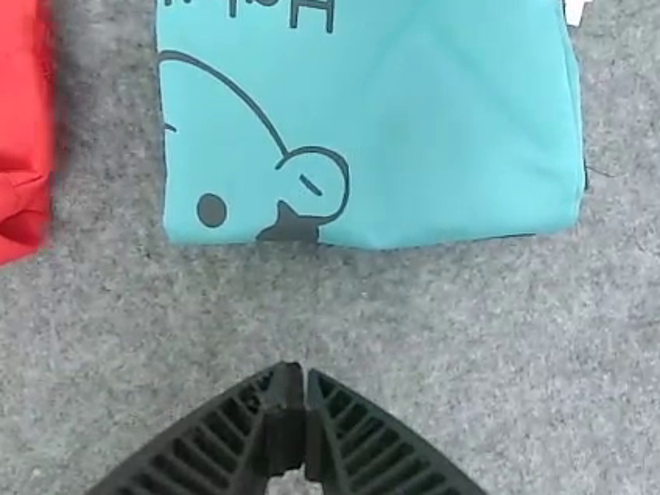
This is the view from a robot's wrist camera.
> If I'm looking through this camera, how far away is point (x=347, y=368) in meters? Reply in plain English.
It's roughly 0.276 meters from the lens.
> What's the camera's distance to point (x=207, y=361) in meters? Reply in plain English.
I'd say 0.267 meters.
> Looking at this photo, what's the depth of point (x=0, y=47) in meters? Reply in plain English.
Estimated at 0.236 meters.
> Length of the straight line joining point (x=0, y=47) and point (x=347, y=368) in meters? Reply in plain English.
I'd say 0.166 meters.
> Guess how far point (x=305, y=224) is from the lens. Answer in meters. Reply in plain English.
That's 0.233 meters.
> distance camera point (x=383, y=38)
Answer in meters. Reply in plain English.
It's 0.255 meters away.
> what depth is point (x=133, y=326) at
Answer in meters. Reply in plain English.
0.263 meters, roughly.
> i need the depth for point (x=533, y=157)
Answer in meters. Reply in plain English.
0.239 meters or so.
